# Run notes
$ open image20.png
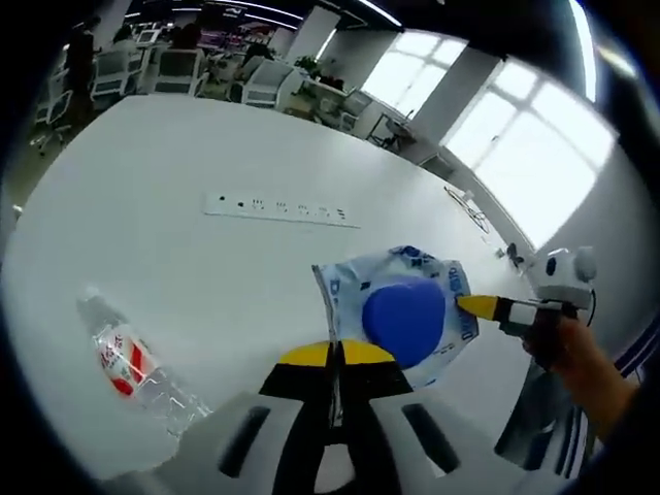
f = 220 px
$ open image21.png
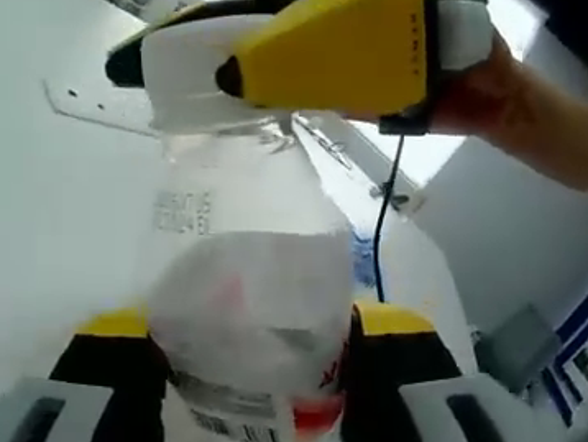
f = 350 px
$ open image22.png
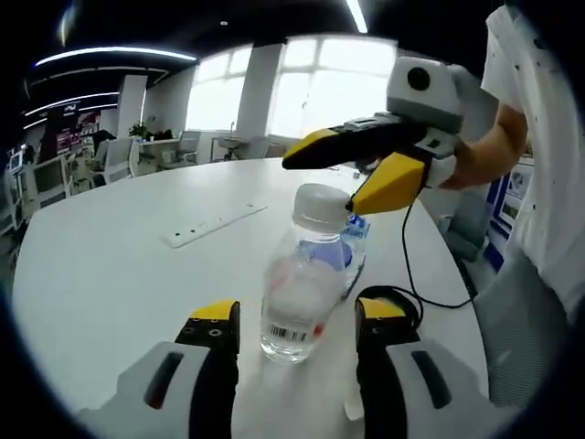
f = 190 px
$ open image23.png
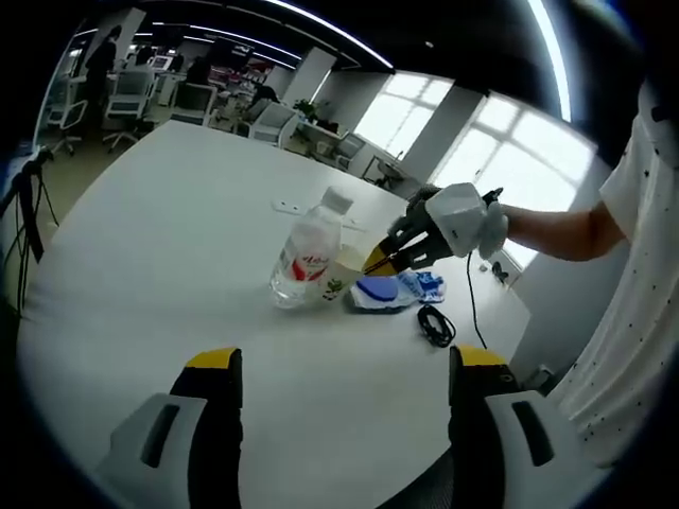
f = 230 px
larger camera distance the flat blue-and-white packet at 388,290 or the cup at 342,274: the flat blue-and-white packet
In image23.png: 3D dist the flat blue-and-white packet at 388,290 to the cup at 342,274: 186mm
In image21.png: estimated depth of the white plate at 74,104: 253mm
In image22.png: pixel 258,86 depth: 2528mm
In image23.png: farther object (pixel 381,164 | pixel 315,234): pixel 381,164
